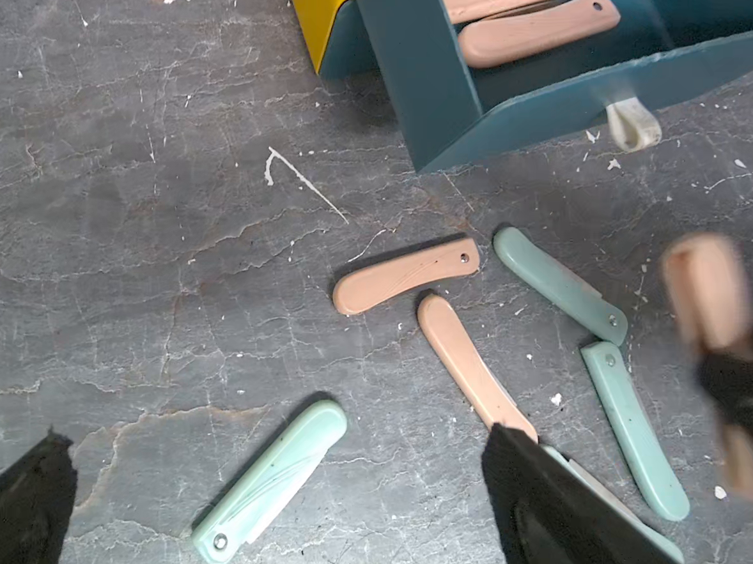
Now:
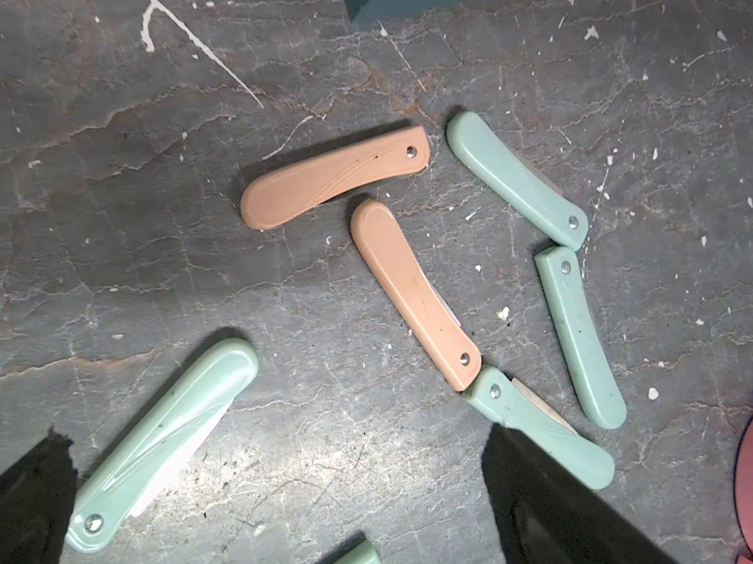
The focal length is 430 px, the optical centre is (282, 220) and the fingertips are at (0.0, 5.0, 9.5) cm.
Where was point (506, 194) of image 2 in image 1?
[548, 294]
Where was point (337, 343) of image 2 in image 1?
[409, 413]
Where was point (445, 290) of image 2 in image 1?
[500, 374]
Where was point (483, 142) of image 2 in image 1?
[525, 251]
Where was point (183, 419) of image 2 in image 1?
[288, 462]
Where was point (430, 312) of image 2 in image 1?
[488, 391]
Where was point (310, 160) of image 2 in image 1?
[384, 263]
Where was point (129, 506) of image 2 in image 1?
[246, 532]
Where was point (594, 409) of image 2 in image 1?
[655, 498]
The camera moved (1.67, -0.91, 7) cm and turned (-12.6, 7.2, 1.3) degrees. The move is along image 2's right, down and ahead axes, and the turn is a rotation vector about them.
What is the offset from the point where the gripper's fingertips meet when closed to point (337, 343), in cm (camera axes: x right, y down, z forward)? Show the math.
Same point in image 1: (409, 413)
Lens distortion: small, but non-square pixels can throw off triangulation
Depth by eye ≈ 20.6 cm
Right of the camera ≈ 2.6 cm
Down from the camera ≈ 5.6 cm
Offset = (right, down, depth) - fingertips = (2.6, 5.6, 20.6) - (0.0, 5.0, 9.5) = (2.6, 0.6, 11.1) cm
Between the fingers? no
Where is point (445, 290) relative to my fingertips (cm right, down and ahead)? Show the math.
Same point in image 1: (500, 374)
Lens distortion: small, but non-square pixels can throw off triangulation
Depth by eye ≈ 22.2 cm
Right of the camera ≈ 8.4 cm
Down from the camera ≈ 3.4 cm
Offset = (right, down, depth) - fingertips = (8.4, 3.4, 22.2) - (0.0, 5.0, 9.5) = (8.4, -1.6, 12.7) cm
Between the fingers? no
